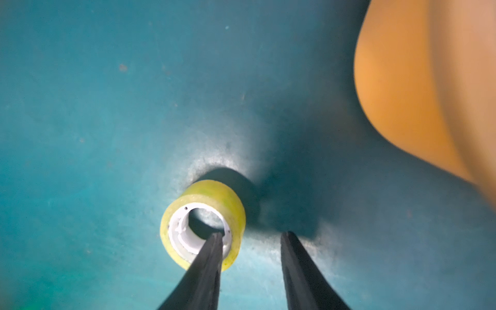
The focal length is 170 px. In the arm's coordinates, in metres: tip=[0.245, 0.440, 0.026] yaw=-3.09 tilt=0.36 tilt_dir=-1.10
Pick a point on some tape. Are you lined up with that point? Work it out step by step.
Tape: pixel (215, 196)
Going straight down, the gripper lands at: (250, 235)
Offset right in the image ≈ -0.017 m
Offset up in the image ≈ 0.028 m
Image right, in the arm's axes = (cos(yaw), sin(yaw)) = (cos(-3.09), sin(-3.09)) = (-0.999, -0.052)
Image up, in the arm's axes = (-sin(yaw), cos(yaw)) = (0.052, -0.999)
Move = offset right × image right + offset up × image up = -0.017 × (-0.999, -0.052) + 0.028 × (0.052, -0.999) = (0.018, -0.027) m
Goal = tip + move = (0.245, 0.440) + (0.018, -0.027) = (0.263, 0.413) m
Distance to move = √(0.018² + (-0.027)²) = 0.032 m
Lined up (within 0.02 m)? 0.032 ≥ 0.02, so no
